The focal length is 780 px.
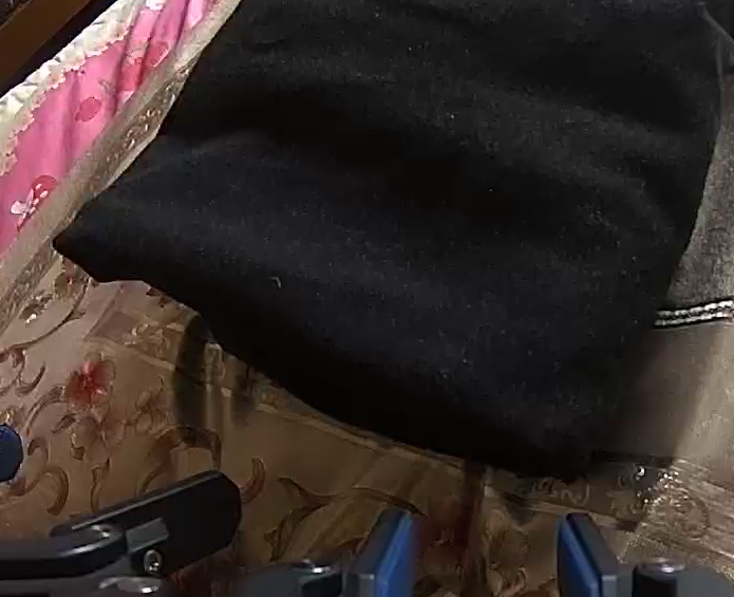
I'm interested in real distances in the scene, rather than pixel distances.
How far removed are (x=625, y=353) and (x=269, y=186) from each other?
13.2cm

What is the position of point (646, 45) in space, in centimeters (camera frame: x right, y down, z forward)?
(8.1, -7.6, 21.7)

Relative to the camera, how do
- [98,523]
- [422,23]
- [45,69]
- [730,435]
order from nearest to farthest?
1. [98,523]
2. [730,435]
3. [422,23]
4. [45,69]

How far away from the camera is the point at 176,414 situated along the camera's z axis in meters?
0.299

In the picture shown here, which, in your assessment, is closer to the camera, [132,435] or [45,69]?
[132,435]

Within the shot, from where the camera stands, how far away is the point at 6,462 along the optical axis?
0.753ft

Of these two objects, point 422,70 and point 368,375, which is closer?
point 368,375

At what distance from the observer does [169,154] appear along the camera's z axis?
301 mm

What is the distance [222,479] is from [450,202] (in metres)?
0.098

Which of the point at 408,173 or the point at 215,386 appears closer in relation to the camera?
the point at 408,173

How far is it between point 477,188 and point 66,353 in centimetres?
22.8

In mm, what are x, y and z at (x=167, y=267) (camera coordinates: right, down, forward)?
(-63, -10, 244)

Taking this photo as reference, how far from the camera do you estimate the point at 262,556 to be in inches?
10.22

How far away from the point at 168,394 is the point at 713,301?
8.13 inches

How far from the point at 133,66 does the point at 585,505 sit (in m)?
0.514

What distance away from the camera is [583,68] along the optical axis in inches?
8.79

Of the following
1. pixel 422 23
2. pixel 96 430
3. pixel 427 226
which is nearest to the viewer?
pixel 427 226

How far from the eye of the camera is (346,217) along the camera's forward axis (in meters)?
0.240

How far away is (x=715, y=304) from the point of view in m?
0.194

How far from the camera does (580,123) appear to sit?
8.47 inches

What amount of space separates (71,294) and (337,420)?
0.203 meters

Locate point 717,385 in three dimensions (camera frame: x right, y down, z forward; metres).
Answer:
(0.087, 0.021, 0.183)

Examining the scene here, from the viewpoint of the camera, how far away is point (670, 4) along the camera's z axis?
8.62 inches
